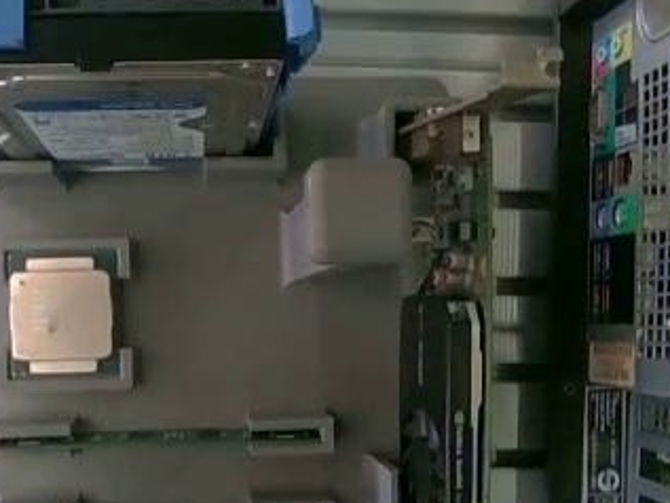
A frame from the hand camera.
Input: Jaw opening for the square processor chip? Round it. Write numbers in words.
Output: Four centimetres.
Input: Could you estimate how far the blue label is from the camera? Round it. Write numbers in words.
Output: Twenty-nine centimetres.
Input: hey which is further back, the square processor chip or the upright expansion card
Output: The square processor chip.
